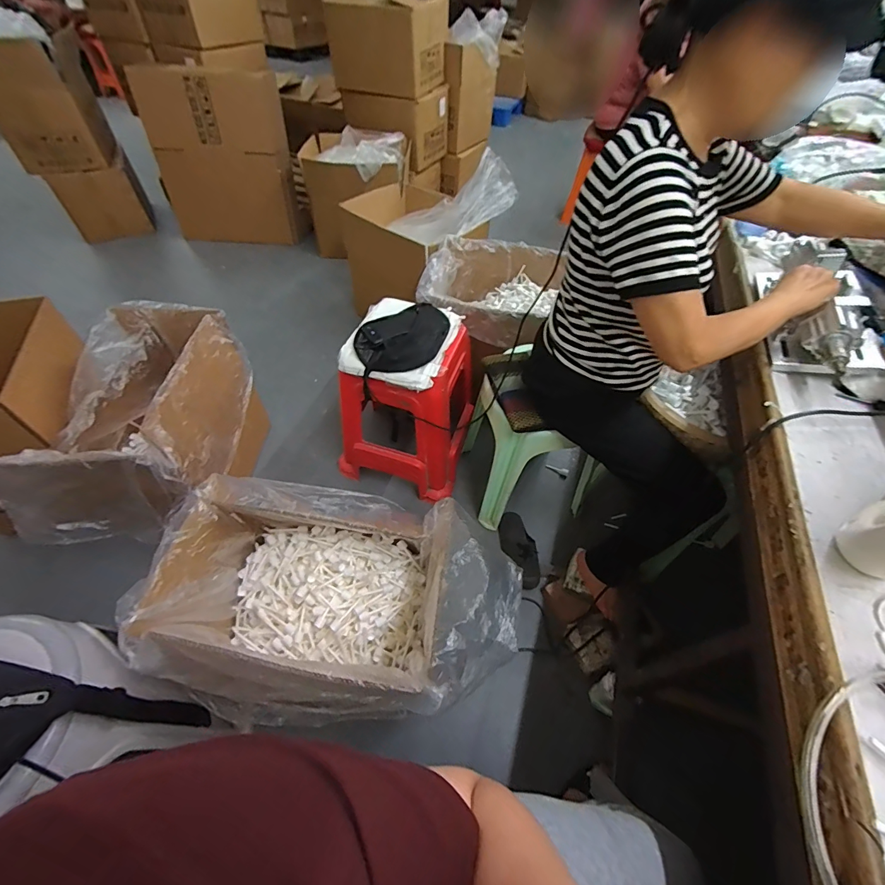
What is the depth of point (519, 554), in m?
1.15
